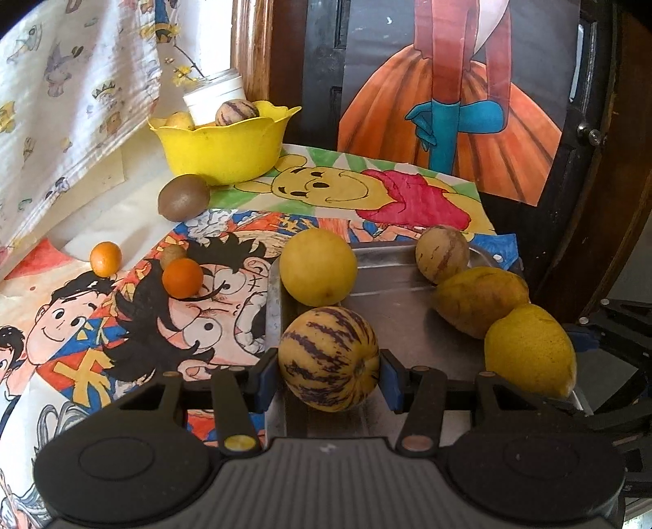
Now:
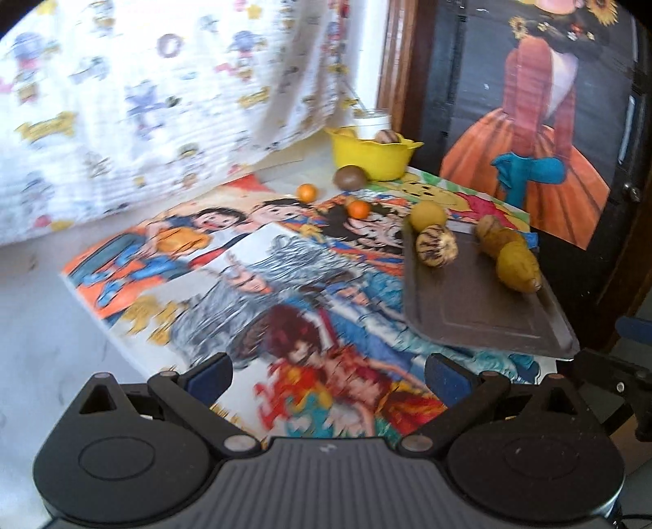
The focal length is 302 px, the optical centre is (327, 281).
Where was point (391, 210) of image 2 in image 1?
[253, 247]
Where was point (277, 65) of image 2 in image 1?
[23, 59]
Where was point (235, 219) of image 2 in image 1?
[10, 356]
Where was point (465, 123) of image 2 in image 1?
[365, 71]
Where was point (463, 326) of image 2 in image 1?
out of view
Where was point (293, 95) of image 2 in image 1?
[79, 90]
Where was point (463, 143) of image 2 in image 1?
[364, 96]
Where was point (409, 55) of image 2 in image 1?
out of view
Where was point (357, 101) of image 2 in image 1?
[194, 67]
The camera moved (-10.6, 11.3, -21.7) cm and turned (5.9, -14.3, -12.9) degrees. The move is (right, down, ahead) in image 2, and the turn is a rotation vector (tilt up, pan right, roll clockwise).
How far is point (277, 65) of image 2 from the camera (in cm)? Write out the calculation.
Same point in image 1: (23, 59)
Lens distortion: too large to triangulate
Depth: about 38.8 cm
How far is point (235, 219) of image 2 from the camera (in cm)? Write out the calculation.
Same point in image 1: (10, 356)
Lens distortion: too large to triangulate
Depth: about 41.5 cm
